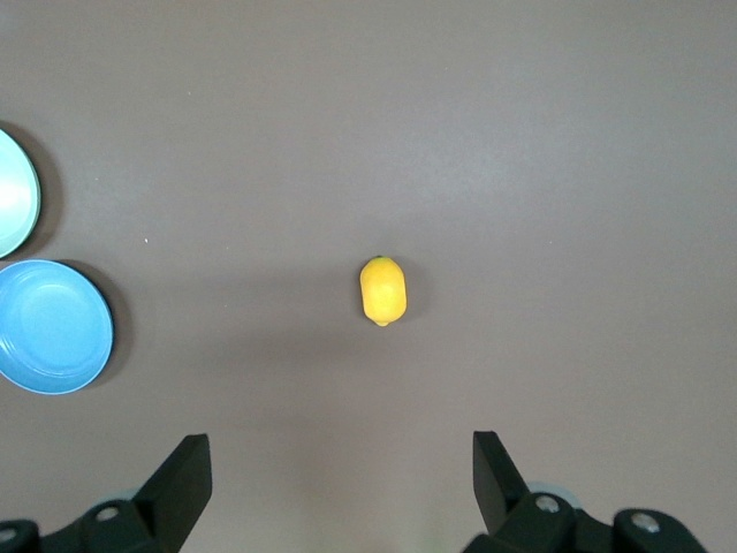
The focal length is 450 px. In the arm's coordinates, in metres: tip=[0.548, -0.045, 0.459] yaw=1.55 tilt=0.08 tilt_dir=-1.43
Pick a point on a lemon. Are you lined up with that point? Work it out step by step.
Lemon: at (382, 292)
Where the gripper would land: (383, 285)
Error right in the picture ≈ -0.002 m
Error up in the picture ≈ -0.007 m
Picture right, in the arm's axes = (cos(yaw), sin(yaw)) = (cos(1.55), sin(1.55)) = (0.021, 1.000)
Picture up, in the arm's axes = (-sin(yaw), cos(yaw)) = (-1.000, 0.021)
Move = error right × picture right + error up × picture up = -0.002 × (0.021, 1.000) + (-0.007) × (-1.000, 0.021) = (0.007, -0.002) m
Goal = tip + move = (0.548, -0.045) + (0.007, -0.002) = (0.555, -0.047) m
Length of the move = √(0.007² + (-0.002)²) = 0.007 m
Lined up (within 0.02 m)? 0.007 < 0.02, so yes
